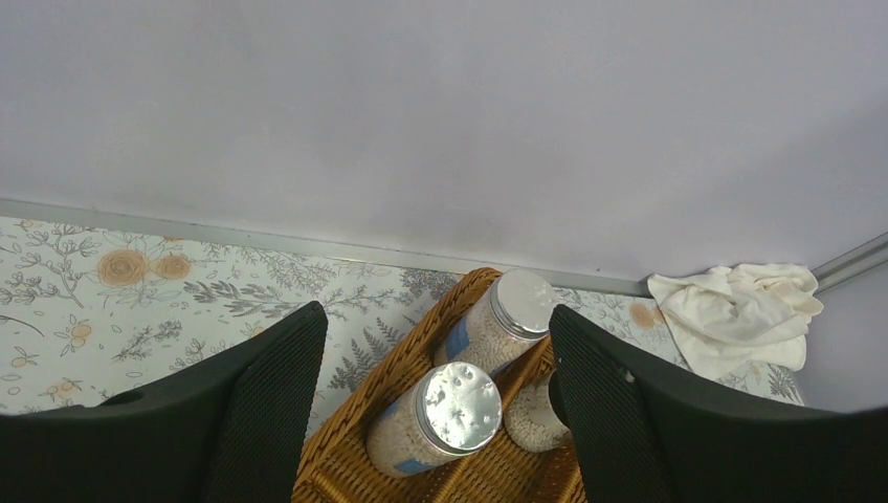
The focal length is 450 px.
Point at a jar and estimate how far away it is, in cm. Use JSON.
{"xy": [436, 427], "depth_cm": 27.6}
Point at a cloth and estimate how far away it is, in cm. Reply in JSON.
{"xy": [738, 311], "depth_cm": 61.9}
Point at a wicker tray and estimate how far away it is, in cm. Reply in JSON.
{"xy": [507, 474], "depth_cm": 43.0}
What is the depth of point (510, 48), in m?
0.336
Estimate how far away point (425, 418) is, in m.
0.278
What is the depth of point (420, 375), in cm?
45.0
